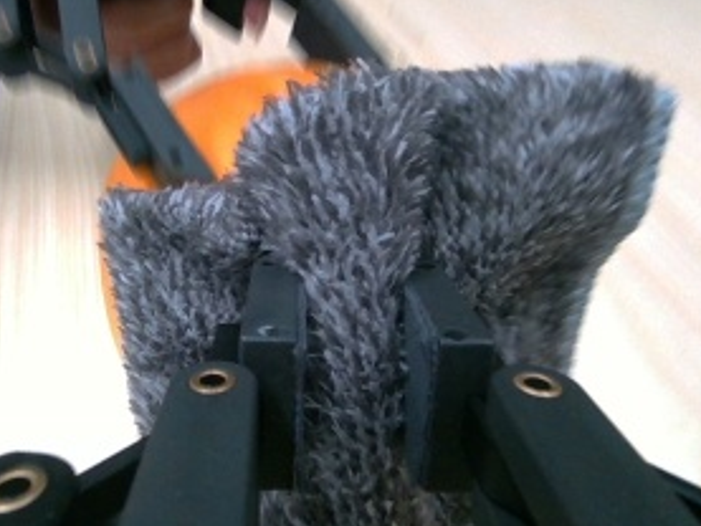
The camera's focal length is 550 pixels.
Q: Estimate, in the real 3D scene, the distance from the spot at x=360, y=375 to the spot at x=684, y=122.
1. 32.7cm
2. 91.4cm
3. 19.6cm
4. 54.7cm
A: 1
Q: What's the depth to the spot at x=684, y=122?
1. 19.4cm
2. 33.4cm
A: 2
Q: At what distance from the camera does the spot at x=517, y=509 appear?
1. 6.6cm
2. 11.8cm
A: 1
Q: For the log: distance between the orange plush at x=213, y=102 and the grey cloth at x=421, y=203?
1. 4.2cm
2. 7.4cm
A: 2
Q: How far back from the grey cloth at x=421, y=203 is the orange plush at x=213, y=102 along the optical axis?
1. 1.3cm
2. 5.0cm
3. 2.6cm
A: 2
